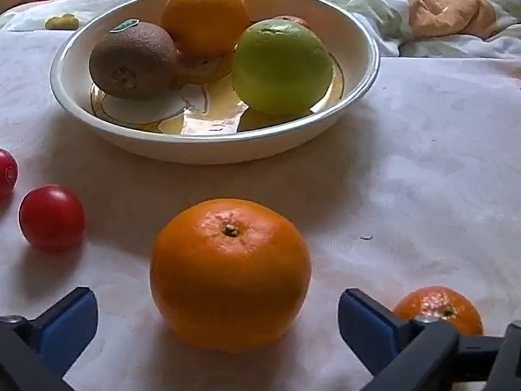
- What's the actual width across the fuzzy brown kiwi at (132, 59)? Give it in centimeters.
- 5.3 cm
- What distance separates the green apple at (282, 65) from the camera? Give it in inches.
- 8.8 in
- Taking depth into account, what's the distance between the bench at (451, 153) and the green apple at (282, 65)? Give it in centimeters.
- 10.7 cm
